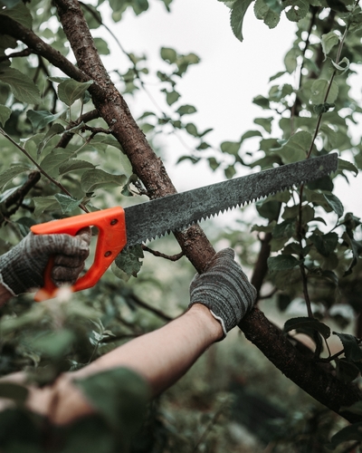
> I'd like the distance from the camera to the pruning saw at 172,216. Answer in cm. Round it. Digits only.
95
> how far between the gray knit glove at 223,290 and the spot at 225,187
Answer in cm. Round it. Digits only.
20
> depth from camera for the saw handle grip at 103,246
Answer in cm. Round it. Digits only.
90
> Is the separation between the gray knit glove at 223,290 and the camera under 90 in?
Yes
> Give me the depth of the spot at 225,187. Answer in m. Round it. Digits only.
1.03
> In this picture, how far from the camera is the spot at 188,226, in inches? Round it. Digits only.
38
